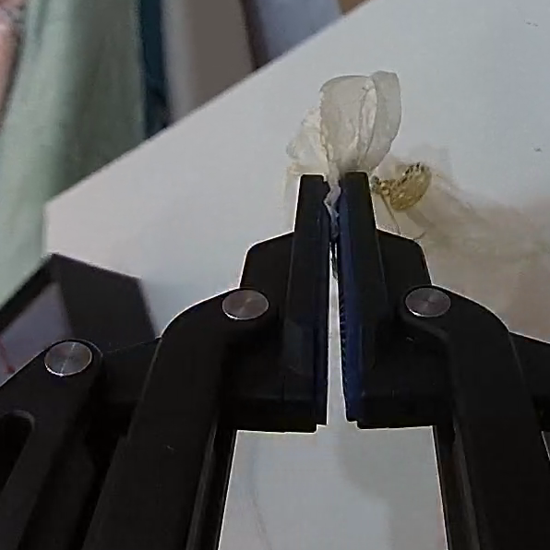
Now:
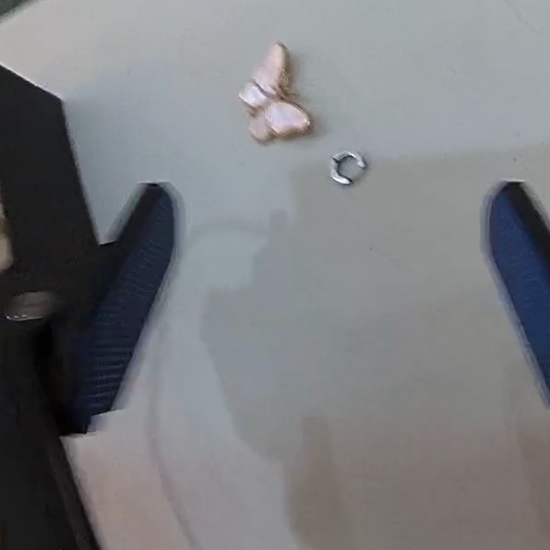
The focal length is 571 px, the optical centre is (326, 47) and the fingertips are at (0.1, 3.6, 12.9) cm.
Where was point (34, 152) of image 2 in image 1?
[114, 330]
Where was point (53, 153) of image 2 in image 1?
[133, 329]
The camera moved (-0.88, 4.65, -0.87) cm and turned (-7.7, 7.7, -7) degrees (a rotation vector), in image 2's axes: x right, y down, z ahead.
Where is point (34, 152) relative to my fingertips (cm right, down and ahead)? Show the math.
Match in image 1: (114, 330)
Lens distortion: too large to triangulate
Depth by eye ≈ 24.0 cm
Right of the camera ≈ -13.7 cm
Down from the camera ≈ 5.0 cm
Offset = (right, down, depth) - fingertips = (-13.7, 5.0, 24.0) - (0.1, 3.6, 12.9) = (-13.8, 1.4, 11.1) cm
Between the fingers? no
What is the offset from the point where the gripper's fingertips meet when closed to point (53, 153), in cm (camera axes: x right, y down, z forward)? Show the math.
Match in image 1: (133, 329)
Lens distortion: too large to triangulate
Depth by eye ≈ 25.5 cm
Right of the camera ≈ -13.4 cm
Down from the camera ≈ 5.2 cm
Offset = (right, down, depth) - fingertips = (-13.4, 5.2, 25.5) - (0.1, 3.6, 12.9) = (-13.5, 1.6, 12.6) cm
Between the fingers? no
